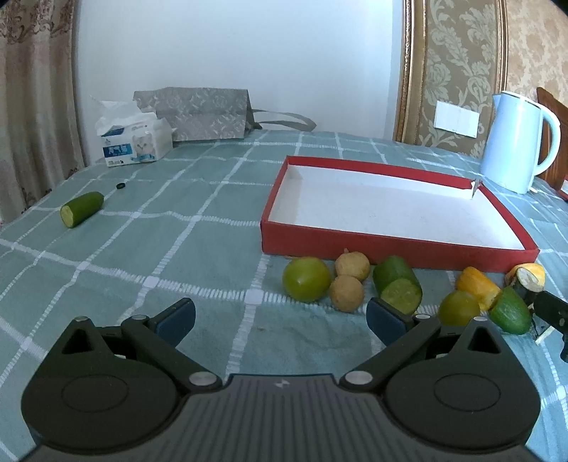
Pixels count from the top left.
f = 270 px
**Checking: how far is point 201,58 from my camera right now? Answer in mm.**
Around 707mm

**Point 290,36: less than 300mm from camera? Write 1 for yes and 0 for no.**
0

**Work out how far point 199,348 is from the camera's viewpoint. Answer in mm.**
Around 154mm

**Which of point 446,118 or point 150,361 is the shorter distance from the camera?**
Point 150,361

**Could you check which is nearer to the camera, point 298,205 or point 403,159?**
Point 298,205

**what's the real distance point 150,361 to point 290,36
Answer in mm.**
Around 886mm

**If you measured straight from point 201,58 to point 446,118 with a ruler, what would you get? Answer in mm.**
Around 815mm

